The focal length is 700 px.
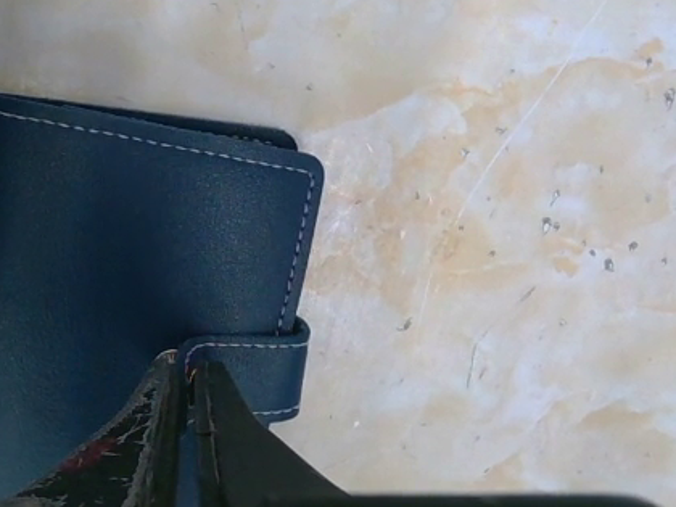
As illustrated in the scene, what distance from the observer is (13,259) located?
0.142 metres

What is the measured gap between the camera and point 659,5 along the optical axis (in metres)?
0.181

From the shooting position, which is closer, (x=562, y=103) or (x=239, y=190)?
(x=239, y=190)

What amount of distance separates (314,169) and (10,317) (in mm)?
76

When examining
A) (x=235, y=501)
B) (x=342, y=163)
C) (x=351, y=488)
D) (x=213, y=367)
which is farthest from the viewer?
(x=351, y=488)

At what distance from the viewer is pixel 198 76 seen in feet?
0.507

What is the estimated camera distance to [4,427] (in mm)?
147

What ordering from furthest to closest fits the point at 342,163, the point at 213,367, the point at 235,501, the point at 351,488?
the point at 351,488 > the point at 342,163 > the point at 213,367 > the point at 235,501

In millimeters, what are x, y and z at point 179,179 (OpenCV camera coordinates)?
(-34, -16, 148)

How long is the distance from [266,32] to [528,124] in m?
0.067

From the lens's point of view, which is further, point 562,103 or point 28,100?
point 562,103

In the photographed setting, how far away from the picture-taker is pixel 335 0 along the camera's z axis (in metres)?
0.160

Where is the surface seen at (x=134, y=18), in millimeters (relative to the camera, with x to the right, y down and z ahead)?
(-44, -51, 148)

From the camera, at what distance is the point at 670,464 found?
8.36 inches

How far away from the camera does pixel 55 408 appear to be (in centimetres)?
14.8

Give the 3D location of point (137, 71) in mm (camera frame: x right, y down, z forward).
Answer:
(-44, -40, 150)

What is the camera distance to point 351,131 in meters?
0.167

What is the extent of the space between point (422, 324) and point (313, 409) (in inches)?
1.39

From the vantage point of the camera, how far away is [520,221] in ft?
0.602

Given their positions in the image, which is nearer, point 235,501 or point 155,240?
point 235,501

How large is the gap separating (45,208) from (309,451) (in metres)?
0.092

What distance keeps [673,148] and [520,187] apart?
40 millimetres

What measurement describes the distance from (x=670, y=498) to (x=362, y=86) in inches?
5.84
